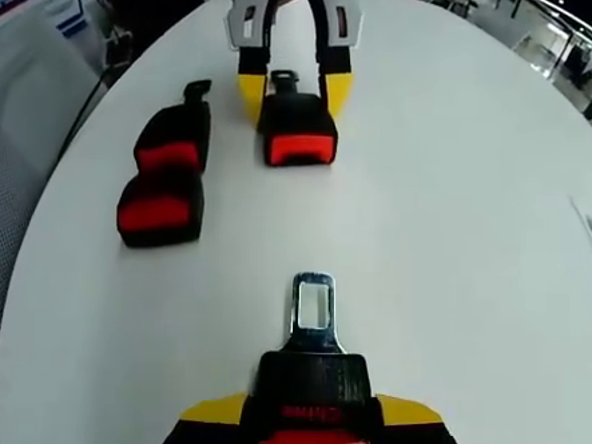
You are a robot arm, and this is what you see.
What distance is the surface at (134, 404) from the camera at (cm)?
11
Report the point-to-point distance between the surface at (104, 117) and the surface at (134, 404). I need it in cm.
30
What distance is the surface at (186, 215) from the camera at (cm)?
15
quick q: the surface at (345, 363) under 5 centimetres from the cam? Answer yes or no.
no
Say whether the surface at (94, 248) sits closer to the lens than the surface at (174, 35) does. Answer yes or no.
yes
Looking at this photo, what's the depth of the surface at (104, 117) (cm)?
26
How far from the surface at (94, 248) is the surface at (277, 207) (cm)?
14
